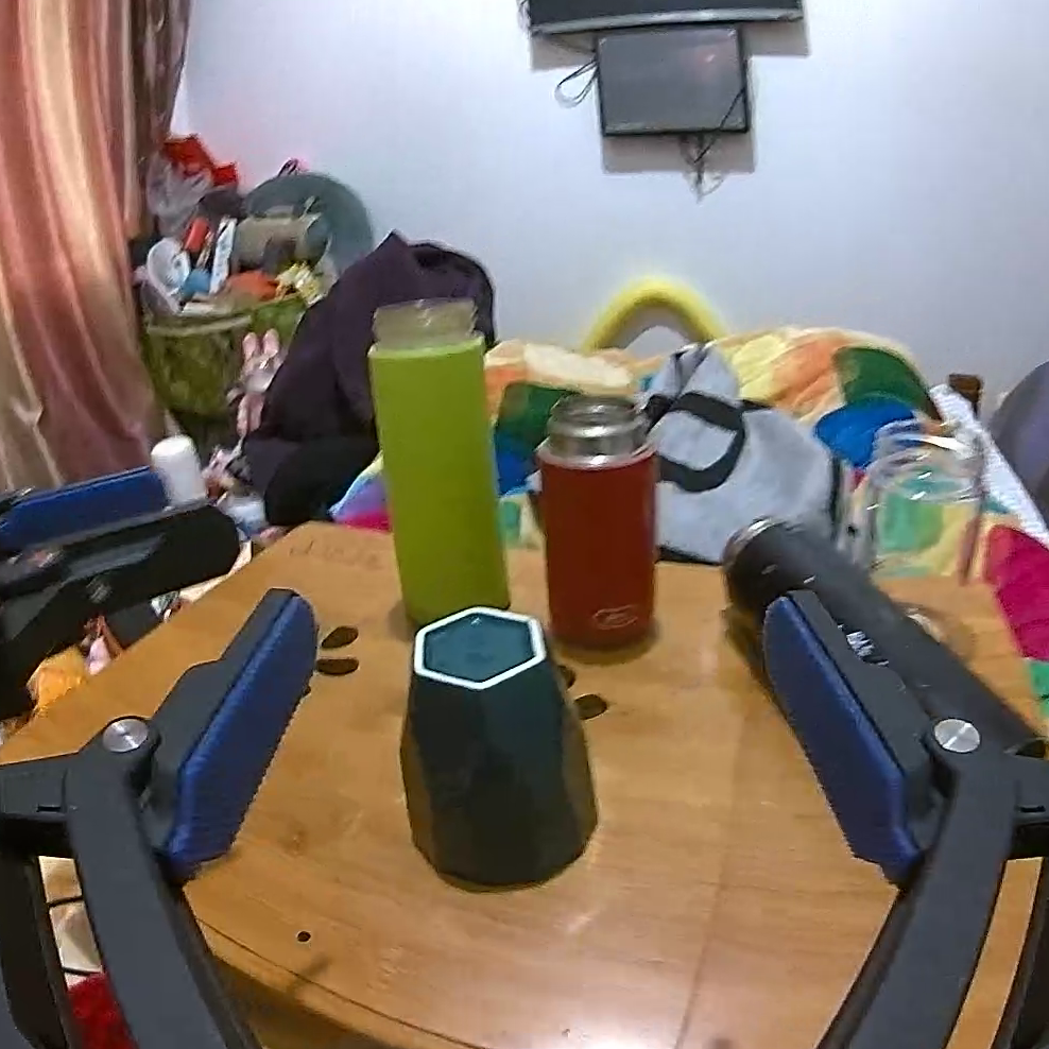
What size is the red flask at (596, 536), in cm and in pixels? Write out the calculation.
Physical span ~ 13.1 cm
Edge pixels: (596, 397), (596, 646)
Apparent span = 646 - 397 = 249 px
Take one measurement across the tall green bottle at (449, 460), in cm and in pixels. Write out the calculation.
Physical span ~ 6.0 cm
Edge pixels: (383, 467), (493, 456)
Apparent span = sqrt((493 - 383)**2 + (467 - 456)**2) = 111 px
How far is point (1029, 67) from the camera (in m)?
1.218
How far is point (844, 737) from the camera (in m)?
0.076
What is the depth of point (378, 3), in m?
1.713
